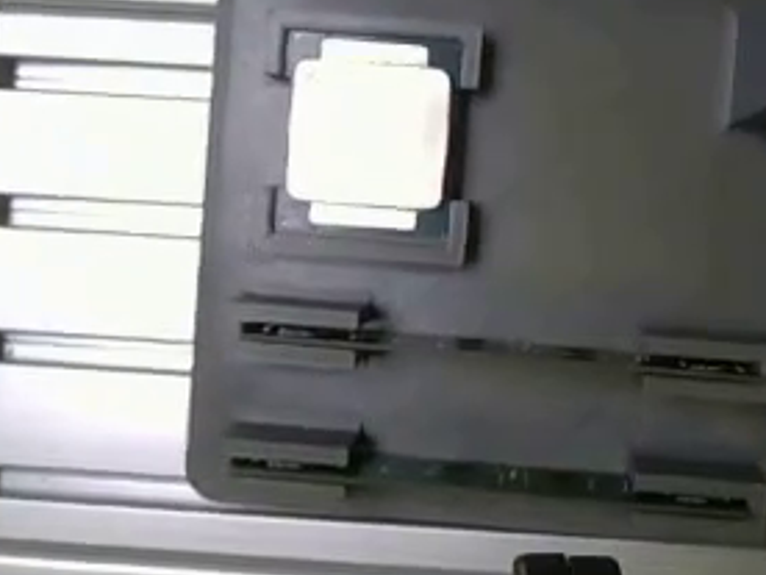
width across the square processor located at <364, 120> (centimetres): 4.3
